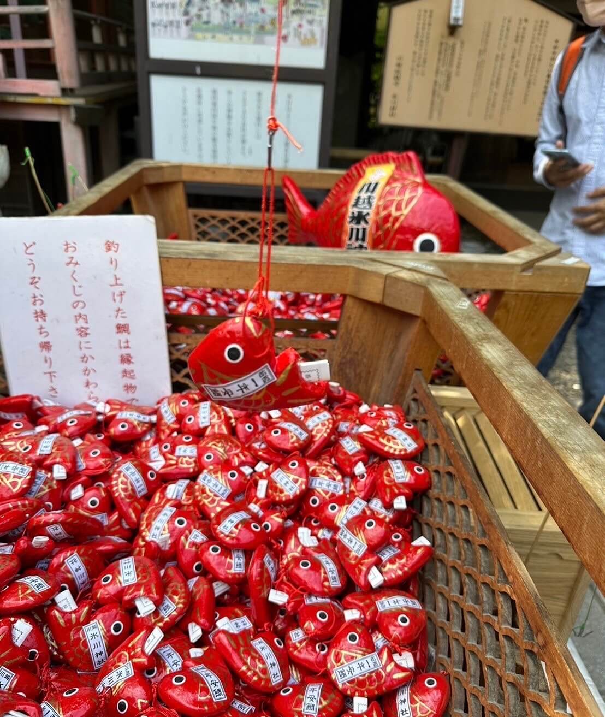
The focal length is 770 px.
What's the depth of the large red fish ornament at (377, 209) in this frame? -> 70.8 inches
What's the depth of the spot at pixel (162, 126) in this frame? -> 104.8 inches
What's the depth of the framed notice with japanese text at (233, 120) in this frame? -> 105.2 inches
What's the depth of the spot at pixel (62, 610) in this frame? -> 47.7 inches
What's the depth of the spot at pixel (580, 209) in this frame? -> 69.2 inches
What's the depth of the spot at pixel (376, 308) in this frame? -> 59.3 inches
